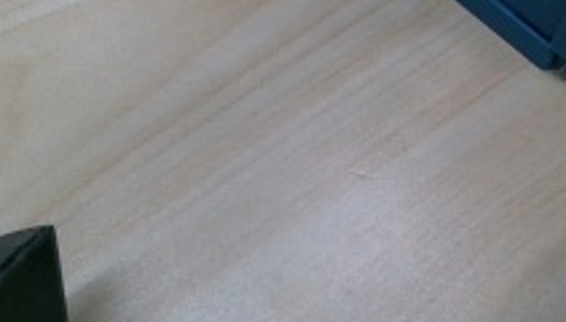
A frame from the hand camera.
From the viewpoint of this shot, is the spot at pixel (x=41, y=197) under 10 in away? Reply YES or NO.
YES

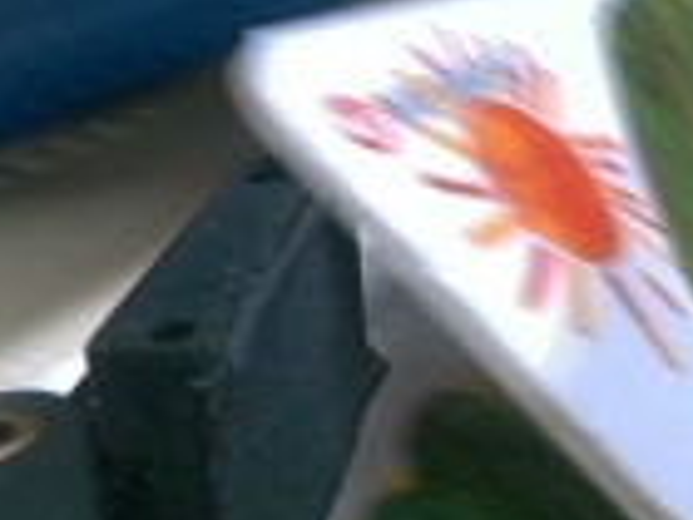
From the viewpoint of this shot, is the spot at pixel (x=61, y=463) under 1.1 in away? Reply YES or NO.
NO

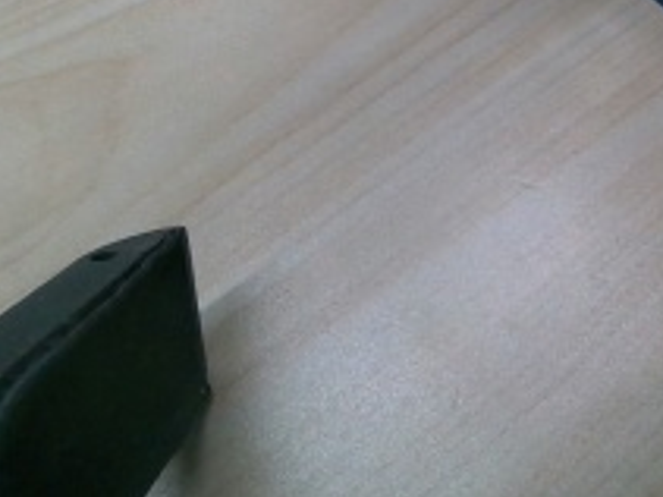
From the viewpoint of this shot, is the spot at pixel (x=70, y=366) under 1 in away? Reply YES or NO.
NO

